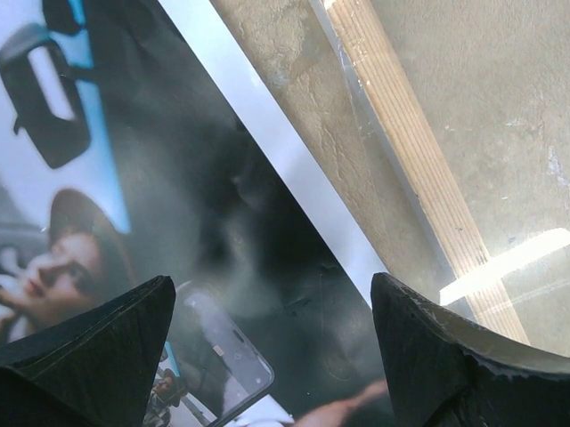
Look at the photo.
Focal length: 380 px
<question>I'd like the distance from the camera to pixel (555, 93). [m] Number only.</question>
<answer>0.158</answer>
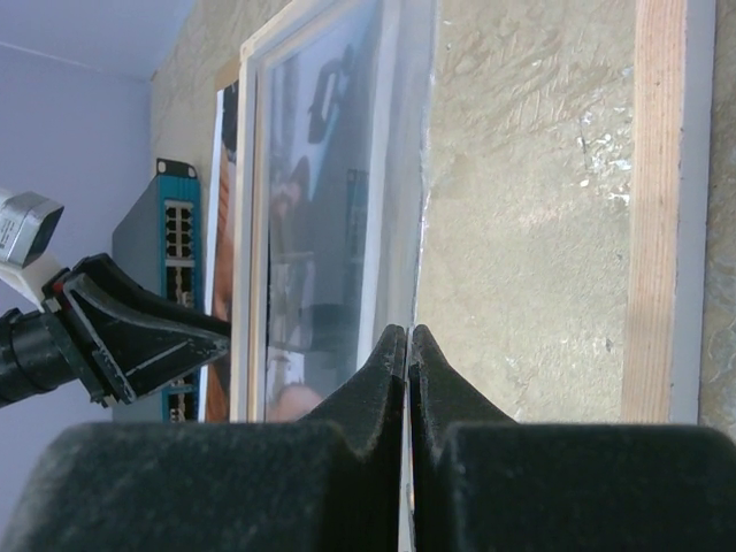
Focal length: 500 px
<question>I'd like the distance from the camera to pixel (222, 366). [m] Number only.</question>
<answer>0.484</answer>
